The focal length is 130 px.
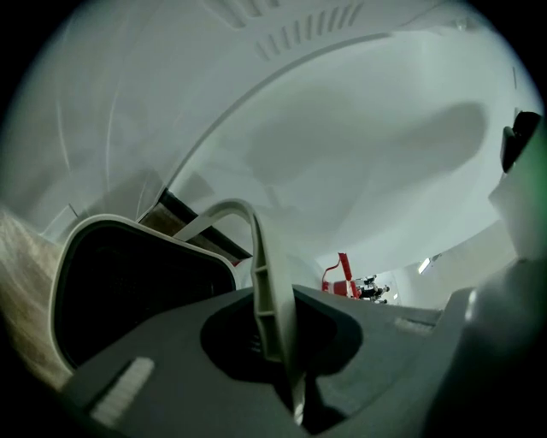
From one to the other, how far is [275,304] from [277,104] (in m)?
0.265

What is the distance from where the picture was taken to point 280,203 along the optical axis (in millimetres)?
328

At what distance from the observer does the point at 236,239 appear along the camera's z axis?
0.462 metres

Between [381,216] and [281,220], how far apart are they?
11.92 inches

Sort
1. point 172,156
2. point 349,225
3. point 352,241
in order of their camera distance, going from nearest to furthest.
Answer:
point 172,156, point 349,225, point 352,241

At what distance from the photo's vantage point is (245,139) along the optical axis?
8.55 inches

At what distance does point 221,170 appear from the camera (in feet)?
0.879

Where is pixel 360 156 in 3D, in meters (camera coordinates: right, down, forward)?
(0.172, -0.127, 0.221)

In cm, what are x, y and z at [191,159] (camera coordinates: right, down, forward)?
(-18.9, -13.5, 24.6)

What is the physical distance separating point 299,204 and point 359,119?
8.97 inches

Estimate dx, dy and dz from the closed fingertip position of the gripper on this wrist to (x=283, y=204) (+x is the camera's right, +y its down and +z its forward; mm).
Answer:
(12, -91, 221)

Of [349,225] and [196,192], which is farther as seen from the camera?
[349,225]

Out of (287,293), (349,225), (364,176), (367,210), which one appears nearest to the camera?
(287,293)

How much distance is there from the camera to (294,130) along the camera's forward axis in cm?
20.2

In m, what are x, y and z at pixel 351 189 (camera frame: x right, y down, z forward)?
(0.181, -0.071, 0.278)

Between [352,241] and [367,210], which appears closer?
[367,210]

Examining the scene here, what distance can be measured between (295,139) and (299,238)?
11.96 inches

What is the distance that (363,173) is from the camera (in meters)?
0.244

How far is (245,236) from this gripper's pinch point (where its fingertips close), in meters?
0.355

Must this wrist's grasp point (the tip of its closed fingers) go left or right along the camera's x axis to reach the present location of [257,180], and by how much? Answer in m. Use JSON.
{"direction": "left", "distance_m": 0.049}

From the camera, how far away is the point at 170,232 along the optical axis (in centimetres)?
35.8

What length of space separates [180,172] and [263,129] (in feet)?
0.754

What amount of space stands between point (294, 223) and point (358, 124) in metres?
0.289

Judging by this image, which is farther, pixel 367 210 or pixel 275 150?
pixel 367 210

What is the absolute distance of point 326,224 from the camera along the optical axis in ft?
1.210

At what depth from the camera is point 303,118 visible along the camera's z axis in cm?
18.6

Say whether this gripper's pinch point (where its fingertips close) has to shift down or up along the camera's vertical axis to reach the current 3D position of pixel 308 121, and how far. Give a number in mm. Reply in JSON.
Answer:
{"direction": "up", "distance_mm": 223}
